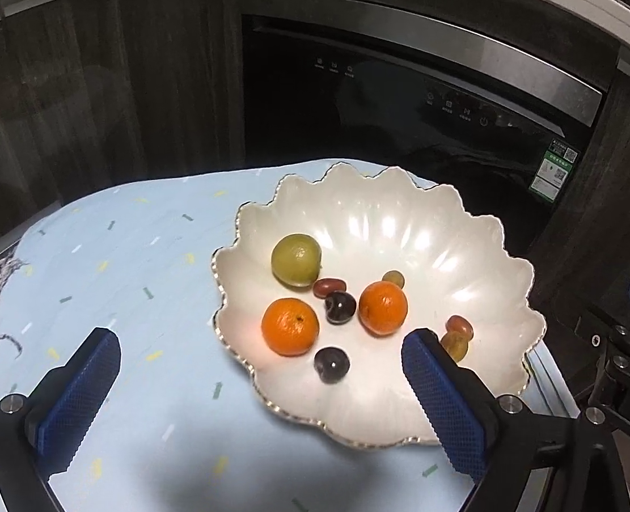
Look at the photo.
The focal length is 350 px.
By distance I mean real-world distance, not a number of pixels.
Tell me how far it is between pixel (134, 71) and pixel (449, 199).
49.6 cm
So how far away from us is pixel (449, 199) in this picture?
35.2 cm
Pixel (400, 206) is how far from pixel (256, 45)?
41.2 cm
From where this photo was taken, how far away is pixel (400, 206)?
36.9 cm
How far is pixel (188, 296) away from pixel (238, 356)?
12.0 cm
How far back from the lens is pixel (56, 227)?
34.3 cm
